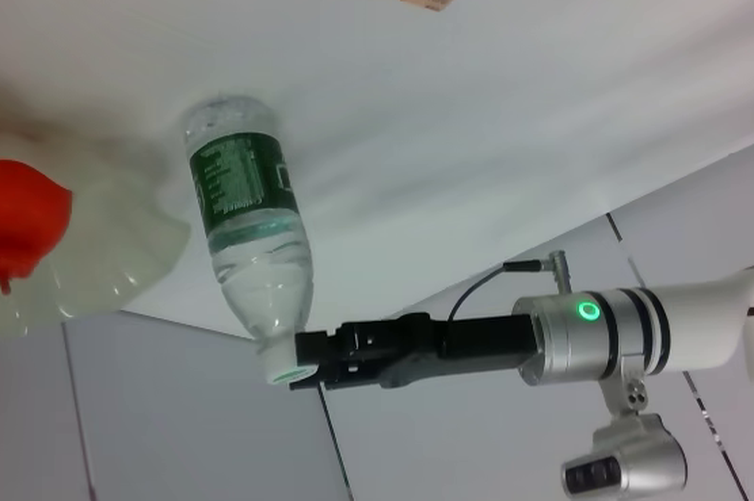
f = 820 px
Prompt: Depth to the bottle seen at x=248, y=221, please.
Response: 492 mm

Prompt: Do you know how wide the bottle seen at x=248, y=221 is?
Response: 59 mm

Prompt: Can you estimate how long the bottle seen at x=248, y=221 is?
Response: 182 mm

